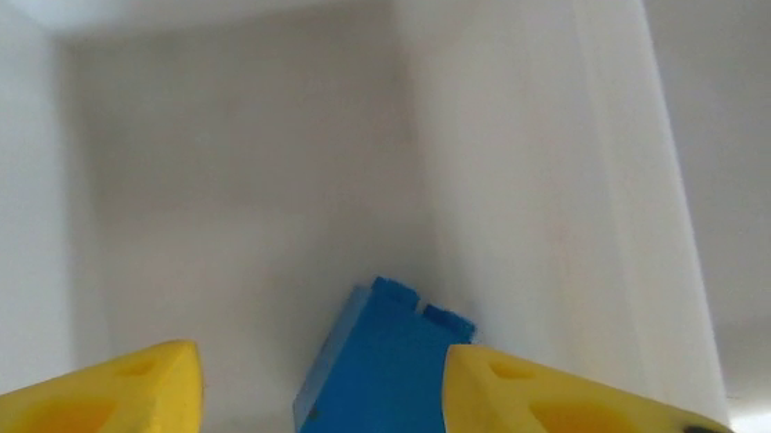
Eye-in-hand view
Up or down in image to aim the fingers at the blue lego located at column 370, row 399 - down
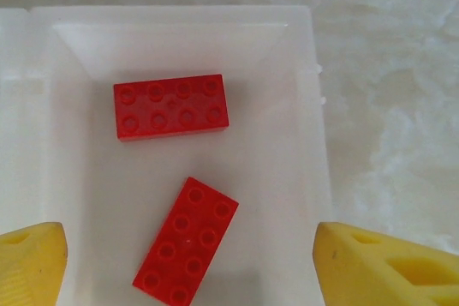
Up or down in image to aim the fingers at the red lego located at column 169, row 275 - down
